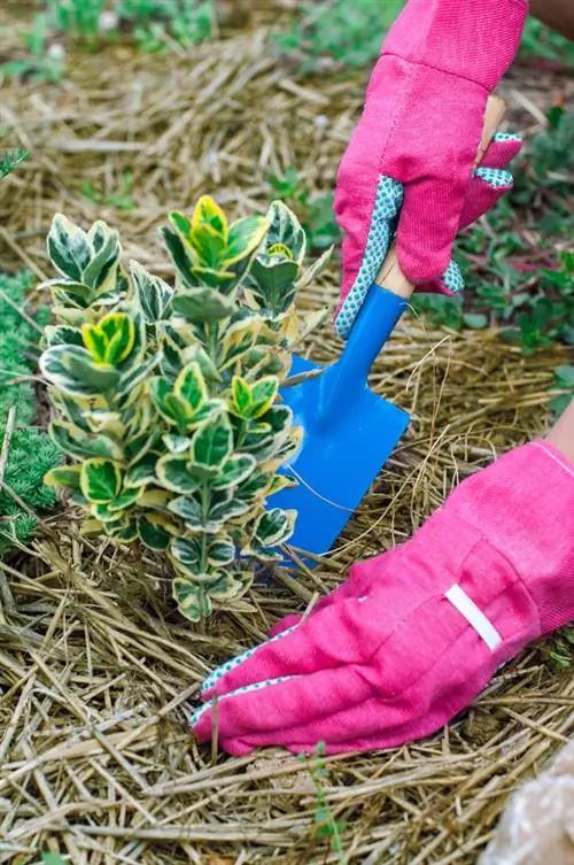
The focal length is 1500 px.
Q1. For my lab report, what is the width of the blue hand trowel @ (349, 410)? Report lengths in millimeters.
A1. 72 millimeters

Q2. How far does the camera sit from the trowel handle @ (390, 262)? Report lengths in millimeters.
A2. 837 millimeters

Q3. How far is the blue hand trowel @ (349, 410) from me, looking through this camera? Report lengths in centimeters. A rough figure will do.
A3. 86 centimeters

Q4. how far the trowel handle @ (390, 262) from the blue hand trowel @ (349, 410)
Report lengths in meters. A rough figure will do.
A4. 0.09 meters

